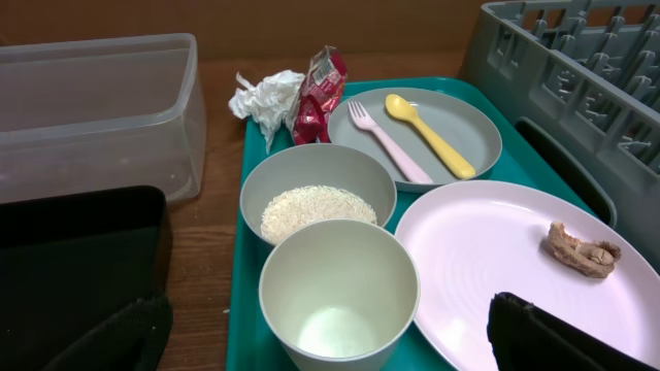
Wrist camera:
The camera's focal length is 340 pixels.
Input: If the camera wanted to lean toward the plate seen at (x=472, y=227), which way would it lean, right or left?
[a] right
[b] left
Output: [a]
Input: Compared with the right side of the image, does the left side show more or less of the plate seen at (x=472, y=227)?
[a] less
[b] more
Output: [a]
